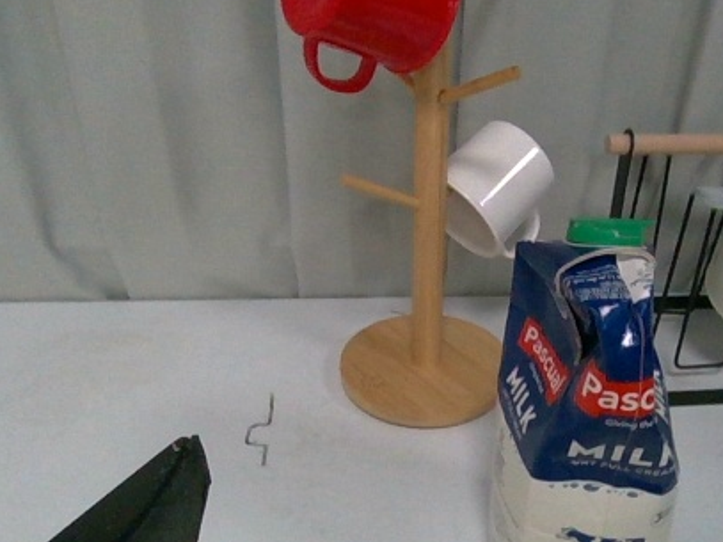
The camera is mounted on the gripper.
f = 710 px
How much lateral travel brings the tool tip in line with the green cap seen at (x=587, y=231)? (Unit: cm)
Around 5.9cm right.
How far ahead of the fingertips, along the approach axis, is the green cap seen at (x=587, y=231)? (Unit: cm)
Approximately 18.1cm.
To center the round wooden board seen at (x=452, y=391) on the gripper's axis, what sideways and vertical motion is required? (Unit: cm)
It's 1.4cm right and 23.2cm down.
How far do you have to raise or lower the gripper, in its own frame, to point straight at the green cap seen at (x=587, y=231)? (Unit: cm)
The gripper should go 5.1cm down.
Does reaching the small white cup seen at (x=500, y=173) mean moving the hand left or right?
My answer: right.
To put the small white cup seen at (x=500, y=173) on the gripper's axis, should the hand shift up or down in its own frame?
Go down.
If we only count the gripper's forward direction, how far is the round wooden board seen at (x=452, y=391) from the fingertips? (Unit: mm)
About 312mm, forward only.
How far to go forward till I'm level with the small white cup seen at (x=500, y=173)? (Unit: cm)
About 35.7cm, forward only.
